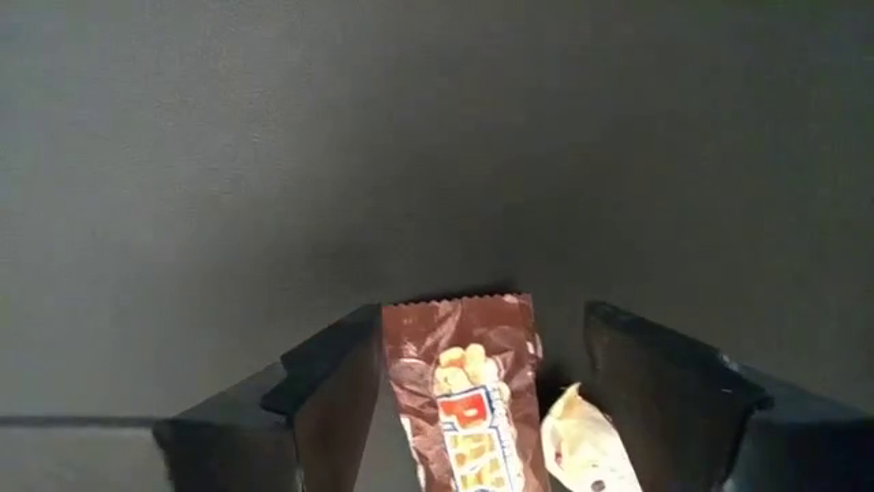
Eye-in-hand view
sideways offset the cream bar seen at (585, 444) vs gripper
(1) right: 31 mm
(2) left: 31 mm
1
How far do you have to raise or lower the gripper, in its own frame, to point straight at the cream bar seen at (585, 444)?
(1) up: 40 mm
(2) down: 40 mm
2
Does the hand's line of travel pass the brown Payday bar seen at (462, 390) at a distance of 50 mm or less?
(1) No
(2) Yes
2
